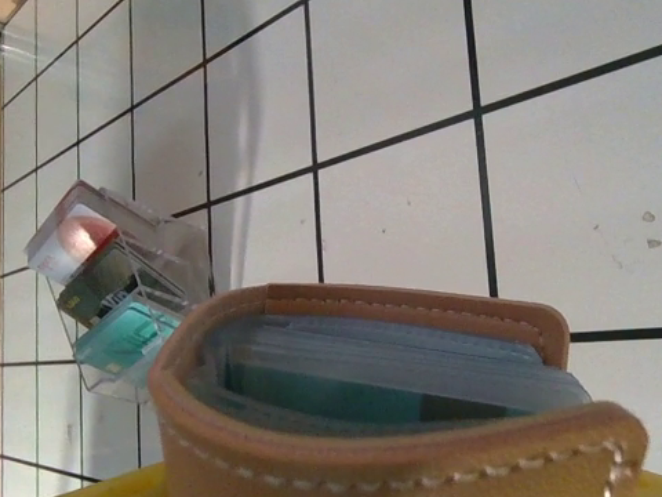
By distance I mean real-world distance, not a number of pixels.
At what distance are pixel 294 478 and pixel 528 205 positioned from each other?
19.3cm

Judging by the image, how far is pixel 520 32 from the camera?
0.750 ft

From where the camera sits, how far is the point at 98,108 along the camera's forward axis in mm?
496

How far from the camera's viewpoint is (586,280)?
0.658ft

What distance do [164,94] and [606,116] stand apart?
32.2cm

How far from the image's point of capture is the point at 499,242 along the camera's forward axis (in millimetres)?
226

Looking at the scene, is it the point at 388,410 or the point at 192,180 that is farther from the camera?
the point at 192,180

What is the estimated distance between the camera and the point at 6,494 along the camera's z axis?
592 millimetres

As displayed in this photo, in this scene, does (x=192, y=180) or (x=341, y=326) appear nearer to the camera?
(x=341, y=326)

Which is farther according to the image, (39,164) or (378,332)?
(39,164)

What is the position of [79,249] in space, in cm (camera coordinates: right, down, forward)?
(-15.8, 0.1, 35.2)

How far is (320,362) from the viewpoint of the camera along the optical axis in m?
0.074

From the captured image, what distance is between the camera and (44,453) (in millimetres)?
527

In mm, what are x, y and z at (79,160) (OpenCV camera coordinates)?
(-231, -80, 518)

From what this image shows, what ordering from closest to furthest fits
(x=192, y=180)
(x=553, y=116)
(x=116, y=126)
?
(x=553, y=116)
(x=192, y=180)
(x=116, y=126)

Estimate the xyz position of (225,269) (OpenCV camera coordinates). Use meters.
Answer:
(-0.067, 0.014, 0.353)

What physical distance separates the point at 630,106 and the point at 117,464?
427mm

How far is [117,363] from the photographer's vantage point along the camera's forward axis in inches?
14.11

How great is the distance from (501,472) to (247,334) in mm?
41

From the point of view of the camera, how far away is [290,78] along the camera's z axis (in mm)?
326

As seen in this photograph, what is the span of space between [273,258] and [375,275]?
7.7 cm

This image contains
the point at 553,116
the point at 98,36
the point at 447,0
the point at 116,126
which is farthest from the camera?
the point at 98,36

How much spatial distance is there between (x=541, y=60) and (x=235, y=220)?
20.4 centimetres
